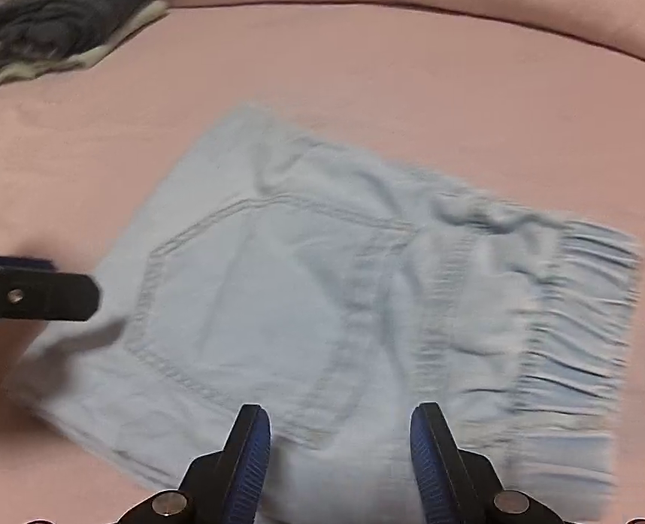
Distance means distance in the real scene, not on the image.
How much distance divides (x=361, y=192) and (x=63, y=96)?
0.385 metres

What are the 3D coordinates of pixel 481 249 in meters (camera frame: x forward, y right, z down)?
(0.173, 0.062, -0.005)

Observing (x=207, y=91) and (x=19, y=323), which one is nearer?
(x=19, y=323)

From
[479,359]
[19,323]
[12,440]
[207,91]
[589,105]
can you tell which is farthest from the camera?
[207,91]

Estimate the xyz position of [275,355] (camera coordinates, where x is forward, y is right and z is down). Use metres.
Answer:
(0.175, -0.018, 0.036)

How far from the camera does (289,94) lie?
34.2 cm

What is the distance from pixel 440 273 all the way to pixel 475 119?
0.174 m

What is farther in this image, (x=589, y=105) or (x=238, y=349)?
(x=589, y=105)

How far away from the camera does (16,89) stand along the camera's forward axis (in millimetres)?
474

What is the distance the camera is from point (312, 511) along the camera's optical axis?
0.435 ft

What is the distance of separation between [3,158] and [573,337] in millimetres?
450

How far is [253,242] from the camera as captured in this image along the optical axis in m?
0.210

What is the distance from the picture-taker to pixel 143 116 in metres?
0.349

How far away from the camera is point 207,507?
74 mm

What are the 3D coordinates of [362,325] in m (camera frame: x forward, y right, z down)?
(0.173, 0.015, 0.024)

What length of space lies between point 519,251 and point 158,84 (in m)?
0.360

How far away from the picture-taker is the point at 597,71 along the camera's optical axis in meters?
0.352

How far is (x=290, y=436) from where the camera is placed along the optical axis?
0.150 meters

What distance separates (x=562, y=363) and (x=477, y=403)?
3.2 cm

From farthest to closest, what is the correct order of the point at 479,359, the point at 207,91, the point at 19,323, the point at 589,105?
1. the point at 207,91
2. the point at 589,105
3. the point at 19,323
4. the point at 479,359

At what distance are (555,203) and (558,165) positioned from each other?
0.040m

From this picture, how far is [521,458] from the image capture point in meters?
0.120

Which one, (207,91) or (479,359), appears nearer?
(479,359)
